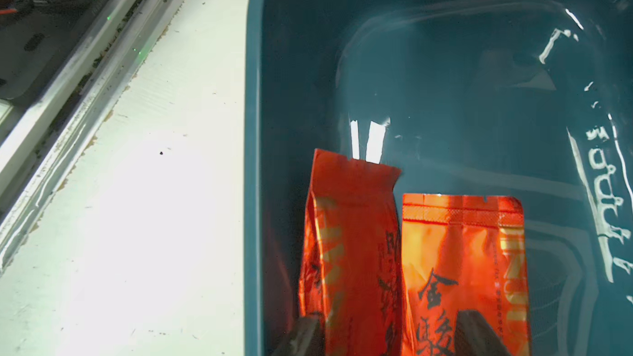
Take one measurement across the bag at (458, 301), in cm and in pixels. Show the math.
True size ≈ 4.3 cm
Edge pixels: (404, 301), (528, 303)
Size in the image = √((528 - 404)² + (303 - 301)²) = 124 px
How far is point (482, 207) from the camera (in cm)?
11.6
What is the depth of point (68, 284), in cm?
19.9
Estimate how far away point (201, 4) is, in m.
0.289
